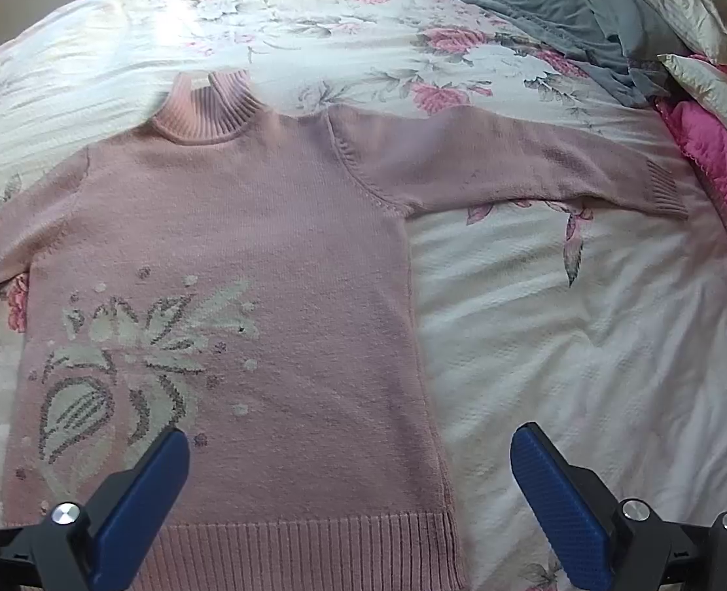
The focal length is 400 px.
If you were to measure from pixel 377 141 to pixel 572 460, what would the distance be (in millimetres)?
419

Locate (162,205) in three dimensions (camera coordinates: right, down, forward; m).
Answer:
(-0.232, -0.106, 0.415)

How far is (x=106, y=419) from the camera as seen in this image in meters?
0.297

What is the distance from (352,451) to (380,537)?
0.080 meters

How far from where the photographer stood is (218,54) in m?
0.577

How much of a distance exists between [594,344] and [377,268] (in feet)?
0.827

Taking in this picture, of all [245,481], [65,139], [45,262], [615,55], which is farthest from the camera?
[615,55]

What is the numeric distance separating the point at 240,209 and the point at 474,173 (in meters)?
0.274

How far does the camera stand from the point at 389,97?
0.513m

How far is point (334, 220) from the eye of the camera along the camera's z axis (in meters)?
0.426

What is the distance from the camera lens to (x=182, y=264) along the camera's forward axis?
1.274 ft

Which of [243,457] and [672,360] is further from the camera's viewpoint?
[672,360]

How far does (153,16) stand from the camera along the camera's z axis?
0.653 meters

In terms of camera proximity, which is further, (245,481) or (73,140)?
(73,140)

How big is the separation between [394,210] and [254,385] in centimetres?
23.4

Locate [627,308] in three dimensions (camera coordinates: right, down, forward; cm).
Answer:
(31.7, 1.2, 40.4)

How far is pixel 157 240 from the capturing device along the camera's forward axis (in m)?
0.395

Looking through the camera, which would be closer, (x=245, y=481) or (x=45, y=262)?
(x=245, y=481)

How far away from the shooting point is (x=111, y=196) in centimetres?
40.2

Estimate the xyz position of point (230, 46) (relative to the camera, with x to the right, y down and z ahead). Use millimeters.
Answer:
(-237, -458, 598)

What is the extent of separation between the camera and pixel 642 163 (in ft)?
1.557

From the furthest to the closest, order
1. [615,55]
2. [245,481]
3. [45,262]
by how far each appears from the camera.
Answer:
[615,55] > [45,262] > [245,481]

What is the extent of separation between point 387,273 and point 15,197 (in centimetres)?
51.5
